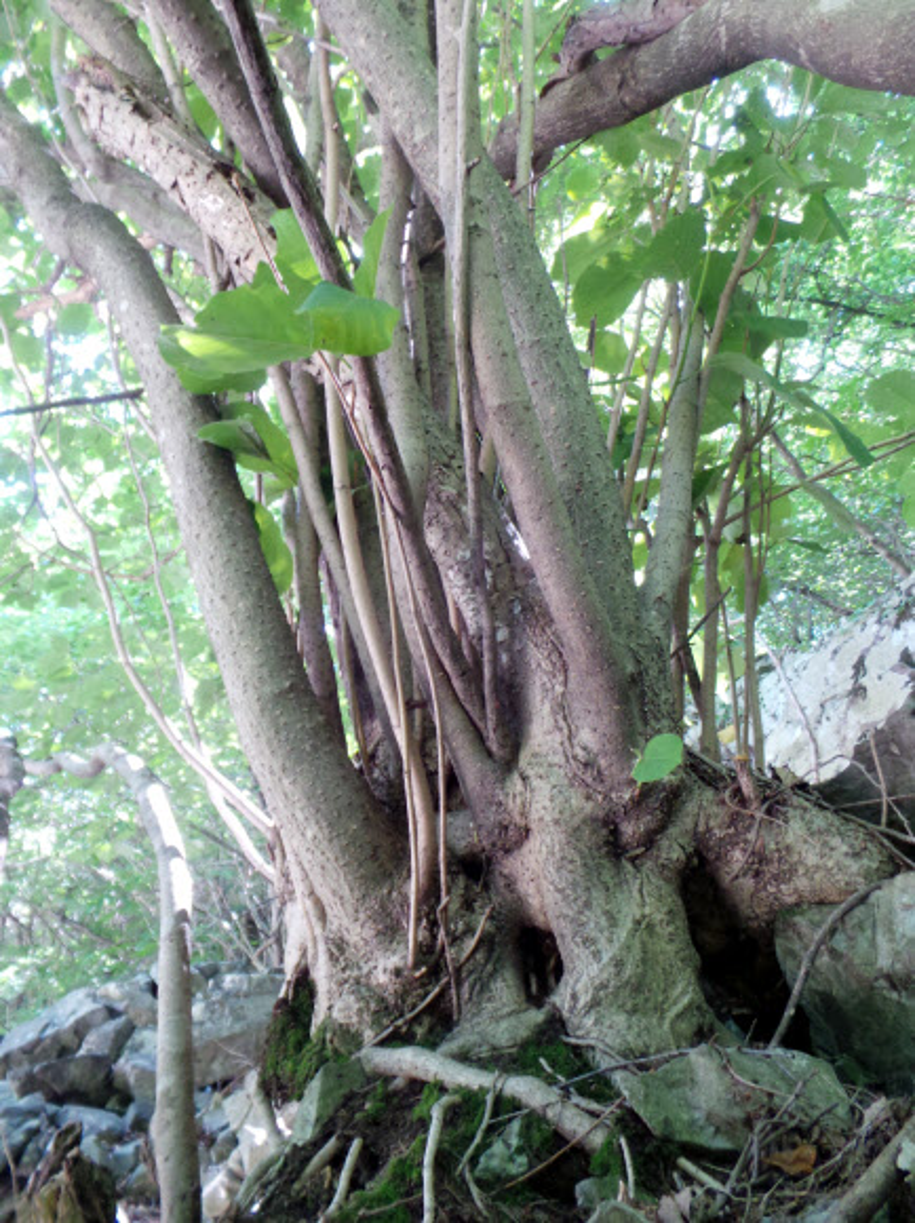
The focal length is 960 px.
Of the large green leaf at pixel column 277, row 329 and the green leaf at pixel column 797, row 401, which is a longer way from the camera?
Answer:
The green leaf.
Which is the more faraway one, the stone at pixel column 732, row 1095 or the branch at pixel column 169, row 966?
Answer:
The branch.
How far does the thin branch at pixel column 814, row 954 lie from the point of view of this shot? In centimeters, please.
Answer:
About 112.4 centimetres.
